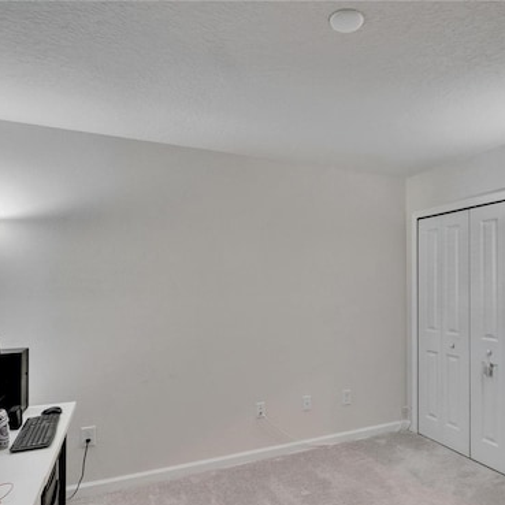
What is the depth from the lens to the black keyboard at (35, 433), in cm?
191.0
